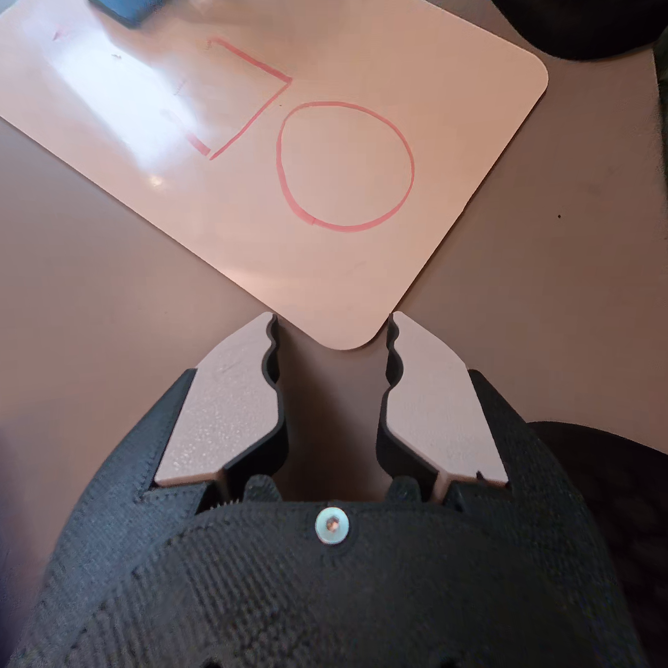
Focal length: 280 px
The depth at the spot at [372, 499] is 130 millimeters.
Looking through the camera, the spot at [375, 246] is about 155 millimeters away.
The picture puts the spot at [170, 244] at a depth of 155 millimeters.
